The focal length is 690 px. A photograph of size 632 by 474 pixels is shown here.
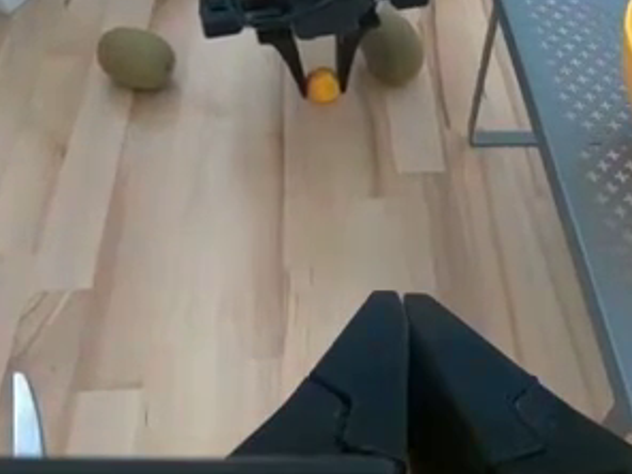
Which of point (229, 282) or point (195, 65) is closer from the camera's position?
point (229, 282)

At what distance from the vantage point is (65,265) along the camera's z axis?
0.525m

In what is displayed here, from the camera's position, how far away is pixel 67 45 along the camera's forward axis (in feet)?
2.233

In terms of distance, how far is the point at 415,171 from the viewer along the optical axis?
1.893 ft

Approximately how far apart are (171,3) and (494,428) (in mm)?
727

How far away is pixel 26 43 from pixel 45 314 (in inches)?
12.61

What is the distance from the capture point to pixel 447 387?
75mm

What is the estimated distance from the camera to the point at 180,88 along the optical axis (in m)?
0.640

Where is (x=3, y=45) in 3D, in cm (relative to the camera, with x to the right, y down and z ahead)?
(-30.6, -18.8, 68.1)

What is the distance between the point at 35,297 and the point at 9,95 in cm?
23.1

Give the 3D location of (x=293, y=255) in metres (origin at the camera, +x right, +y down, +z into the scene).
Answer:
(-0.016, 0.013, 0.528)

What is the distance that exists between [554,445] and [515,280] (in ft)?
1.537

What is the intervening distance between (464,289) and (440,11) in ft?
1.123

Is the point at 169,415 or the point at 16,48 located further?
the point at 16,48

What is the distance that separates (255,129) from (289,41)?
0.288 ft

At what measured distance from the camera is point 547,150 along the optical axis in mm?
383

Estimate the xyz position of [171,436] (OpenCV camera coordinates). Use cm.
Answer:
(-9.0, 12.5, 44.6)

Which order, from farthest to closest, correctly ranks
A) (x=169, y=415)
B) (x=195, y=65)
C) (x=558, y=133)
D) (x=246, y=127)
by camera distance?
(x=195, y=65) → (x=246, y=127) → (x=169, y=415) → (x=558, y=133)

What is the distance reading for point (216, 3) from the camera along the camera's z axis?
53.4cm

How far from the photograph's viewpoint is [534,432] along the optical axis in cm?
6.5

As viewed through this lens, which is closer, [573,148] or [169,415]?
[573,148]

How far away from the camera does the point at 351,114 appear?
0.619 metres

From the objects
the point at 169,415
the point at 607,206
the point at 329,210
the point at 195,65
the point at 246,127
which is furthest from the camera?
the point at 195,65
